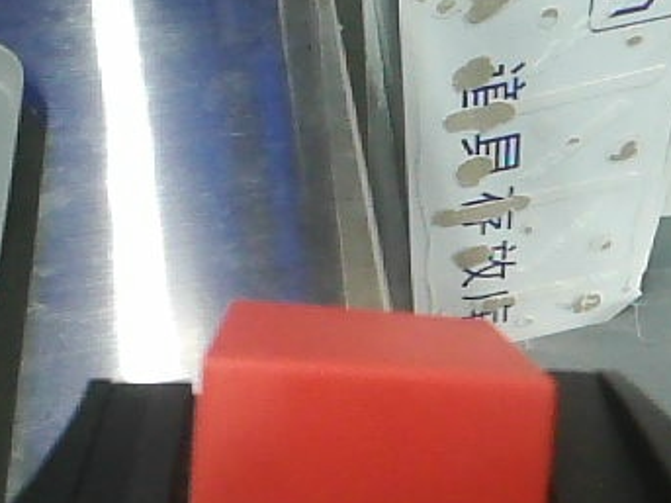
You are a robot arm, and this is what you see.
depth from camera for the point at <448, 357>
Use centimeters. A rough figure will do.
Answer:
approx. 10 cm
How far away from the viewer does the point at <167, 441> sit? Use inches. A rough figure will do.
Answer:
approx. 4 in
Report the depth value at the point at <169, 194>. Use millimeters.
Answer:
approx. 368 mm
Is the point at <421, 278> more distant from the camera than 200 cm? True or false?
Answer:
false
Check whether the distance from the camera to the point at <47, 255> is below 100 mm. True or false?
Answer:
false
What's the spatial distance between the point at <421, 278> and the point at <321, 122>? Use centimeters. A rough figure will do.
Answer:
approx. 74 cm
